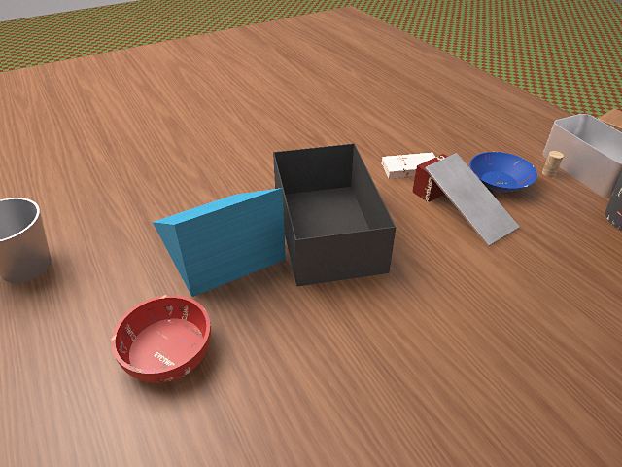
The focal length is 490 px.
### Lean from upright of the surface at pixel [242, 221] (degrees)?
0 degrees

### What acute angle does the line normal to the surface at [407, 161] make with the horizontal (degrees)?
90 degrees

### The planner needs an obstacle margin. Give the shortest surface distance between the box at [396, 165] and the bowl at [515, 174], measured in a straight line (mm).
44 millimetres

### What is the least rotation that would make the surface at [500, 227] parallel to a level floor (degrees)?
23 degrees

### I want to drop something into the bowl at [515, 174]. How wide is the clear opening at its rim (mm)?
102 millimetres

